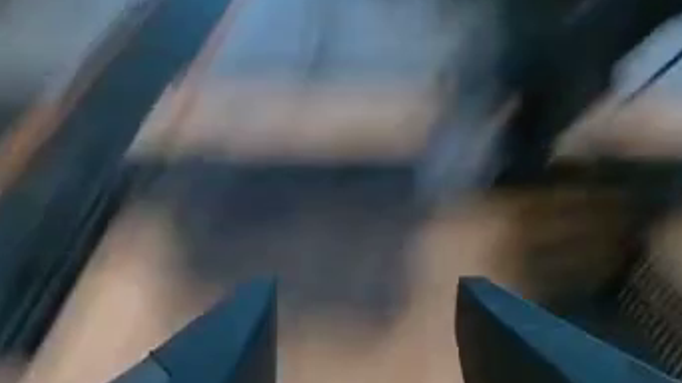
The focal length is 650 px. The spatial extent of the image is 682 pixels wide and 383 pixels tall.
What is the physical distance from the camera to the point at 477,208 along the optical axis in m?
0.542

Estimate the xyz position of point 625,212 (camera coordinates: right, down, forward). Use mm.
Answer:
(221, 17, 516)

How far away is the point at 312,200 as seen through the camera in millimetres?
559

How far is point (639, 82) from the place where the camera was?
26.71 inches

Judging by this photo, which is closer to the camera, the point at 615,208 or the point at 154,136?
the point at 615,208

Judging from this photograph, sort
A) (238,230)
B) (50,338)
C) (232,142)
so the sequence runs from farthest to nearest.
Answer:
1. (232,142)
2. (238,230)
3. (50,338)

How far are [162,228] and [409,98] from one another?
0.962 feet

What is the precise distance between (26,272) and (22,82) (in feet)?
6.898

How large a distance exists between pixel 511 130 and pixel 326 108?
20.4cm

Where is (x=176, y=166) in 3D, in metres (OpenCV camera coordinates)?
(-0.158, -0.024, 0.611)

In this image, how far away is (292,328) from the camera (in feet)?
1.478

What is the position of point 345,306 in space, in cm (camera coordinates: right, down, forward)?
(0.3, 8.2, 46.3)

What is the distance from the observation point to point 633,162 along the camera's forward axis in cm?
56.5

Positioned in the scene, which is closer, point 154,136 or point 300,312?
point 300,312

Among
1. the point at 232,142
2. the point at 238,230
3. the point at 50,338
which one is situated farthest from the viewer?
the point at 232,142

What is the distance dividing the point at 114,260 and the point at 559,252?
348 millimetres

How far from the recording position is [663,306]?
17.68 inches

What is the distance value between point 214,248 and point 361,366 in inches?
6.49

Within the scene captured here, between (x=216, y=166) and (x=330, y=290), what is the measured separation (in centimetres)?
19.6

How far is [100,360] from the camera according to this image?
0.436m

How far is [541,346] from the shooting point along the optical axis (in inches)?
3.11

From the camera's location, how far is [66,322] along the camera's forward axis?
46.4 centimetres
